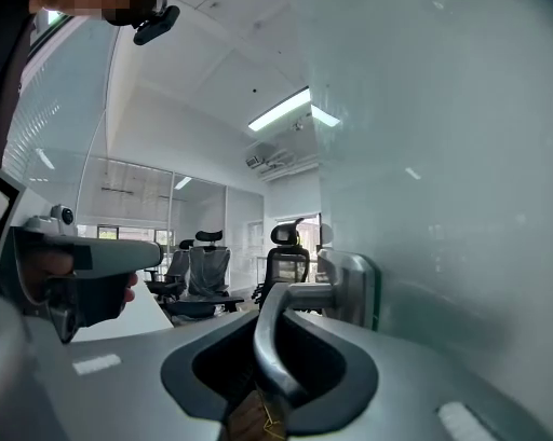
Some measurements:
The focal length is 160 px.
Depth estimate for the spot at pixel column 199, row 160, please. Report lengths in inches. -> 125.2
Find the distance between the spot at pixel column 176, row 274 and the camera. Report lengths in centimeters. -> 221.4
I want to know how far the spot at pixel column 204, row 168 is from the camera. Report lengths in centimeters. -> 326.6
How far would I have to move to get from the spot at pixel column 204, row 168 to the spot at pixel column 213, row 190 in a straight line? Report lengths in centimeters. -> 49.6
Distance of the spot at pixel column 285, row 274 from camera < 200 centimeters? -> yes
